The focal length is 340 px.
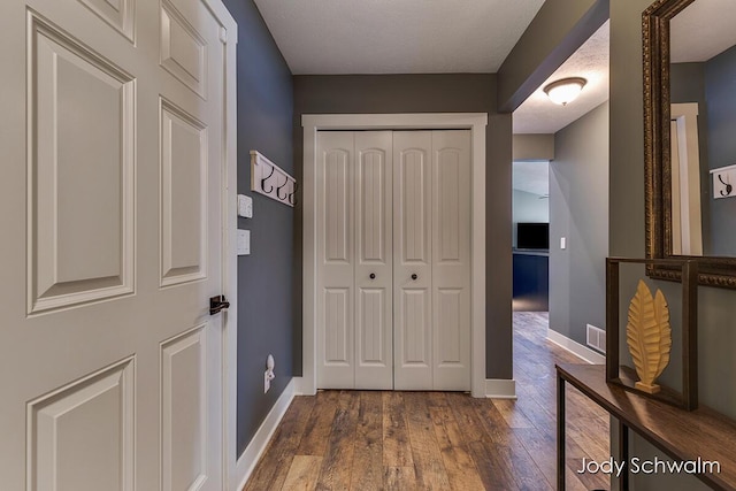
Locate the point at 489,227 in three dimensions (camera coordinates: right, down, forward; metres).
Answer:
(0.91, -0.14, 2.56)

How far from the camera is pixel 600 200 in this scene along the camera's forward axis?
3.17 m

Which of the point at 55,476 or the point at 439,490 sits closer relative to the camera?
the point at 55,476

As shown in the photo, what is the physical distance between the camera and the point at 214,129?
1348 millimetres

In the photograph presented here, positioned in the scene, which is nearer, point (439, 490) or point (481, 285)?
point (439, 490)

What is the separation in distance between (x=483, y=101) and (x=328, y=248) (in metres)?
1.62

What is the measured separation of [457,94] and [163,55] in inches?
82.2

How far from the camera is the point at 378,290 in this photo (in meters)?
2.67

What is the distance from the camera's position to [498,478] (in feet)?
5.40

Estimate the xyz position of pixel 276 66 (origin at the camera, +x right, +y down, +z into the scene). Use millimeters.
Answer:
(-592, -1162, 2217)

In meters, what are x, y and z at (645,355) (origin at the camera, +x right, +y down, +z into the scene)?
(0.81, 0.32, 1.00)

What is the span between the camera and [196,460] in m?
1.23

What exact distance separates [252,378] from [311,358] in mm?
844

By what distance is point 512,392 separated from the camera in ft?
8.30

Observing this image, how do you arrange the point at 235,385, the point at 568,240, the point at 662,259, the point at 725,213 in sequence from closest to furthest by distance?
1. the point at 725,213
2. the point at 662,259
3. the point at 235,385
4. the point at 568,240

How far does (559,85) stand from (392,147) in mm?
1371

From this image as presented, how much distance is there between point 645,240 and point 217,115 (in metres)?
1.62

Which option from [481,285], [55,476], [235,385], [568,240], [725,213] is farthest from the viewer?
[568,240]

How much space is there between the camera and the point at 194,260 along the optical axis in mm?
1215

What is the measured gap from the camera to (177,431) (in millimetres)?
1116

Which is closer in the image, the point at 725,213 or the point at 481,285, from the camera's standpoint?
the point at 725,213

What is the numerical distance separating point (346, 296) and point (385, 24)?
1.84 metres

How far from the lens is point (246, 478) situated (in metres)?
1.64
